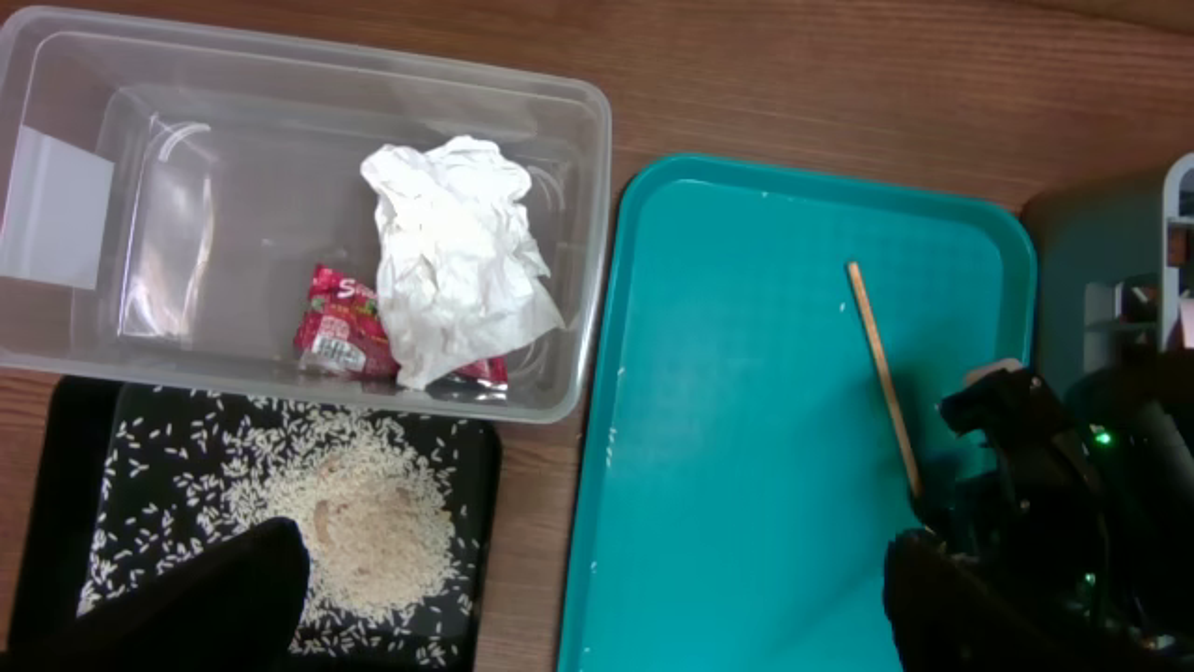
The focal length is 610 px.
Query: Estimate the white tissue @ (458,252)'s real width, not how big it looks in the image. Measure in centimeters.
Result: I'd say 9.8 cm.
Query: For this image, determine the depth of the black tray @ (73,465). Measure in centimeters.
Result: I'd say 38.4 cm.
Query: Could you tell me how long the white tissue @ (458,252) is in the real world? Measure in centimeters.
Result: That's around 13.9 cm.
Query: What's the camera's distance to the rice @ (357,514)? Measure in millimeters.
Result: Estimated at 400 mm.
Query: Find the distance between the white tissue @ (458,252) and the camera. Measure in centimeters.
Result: Maybe 37.4 cm.
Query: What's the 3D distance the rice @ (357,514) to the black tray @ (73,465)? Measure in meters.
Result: Estimated: 0.181 m.
